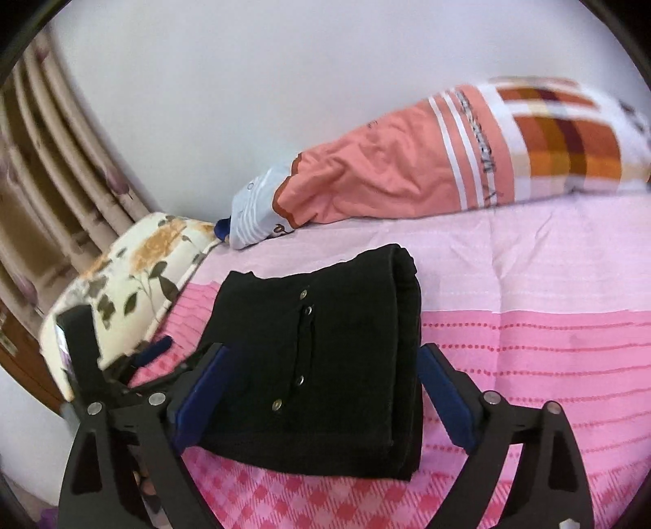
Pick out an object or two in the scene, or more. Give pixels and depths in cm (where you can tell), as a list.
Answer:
- black pants (326, 358): 17.6 cm
- pink bedspread (549, 346)

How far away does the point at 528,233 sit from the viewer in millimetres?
200

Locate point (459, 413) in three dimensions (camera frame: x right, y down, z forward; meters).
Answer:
(0.046, 0.047, 0.066)

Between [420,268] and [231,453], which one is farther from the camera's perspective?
[420,268]

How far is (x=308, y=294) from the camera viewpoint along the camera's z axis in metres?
0.236

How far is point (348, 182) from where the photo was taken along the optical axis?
1.092 ft

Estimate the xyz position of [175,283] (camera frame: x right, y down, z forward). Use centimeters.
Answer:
(-31.5, 1.7, 46.1)

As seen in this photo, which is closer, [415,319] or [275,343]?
[415,319]

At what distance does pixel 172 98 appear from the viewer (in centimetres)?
42.2

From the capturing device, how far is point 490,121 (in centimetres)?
19.7

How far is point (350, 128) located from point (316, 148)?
77 mm

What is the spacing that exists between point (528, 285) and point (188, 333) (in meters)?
0.460

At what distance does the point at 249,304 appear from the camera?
0.274 m

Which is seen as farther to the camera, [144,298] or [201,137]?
[201,137]

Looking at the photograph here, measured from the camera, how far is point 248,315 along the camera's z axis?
262 millimetres

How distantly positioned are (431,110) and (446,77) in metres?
0.098

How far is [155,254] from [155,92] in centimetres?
44.7

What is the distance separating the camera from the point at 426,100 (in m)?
0.269
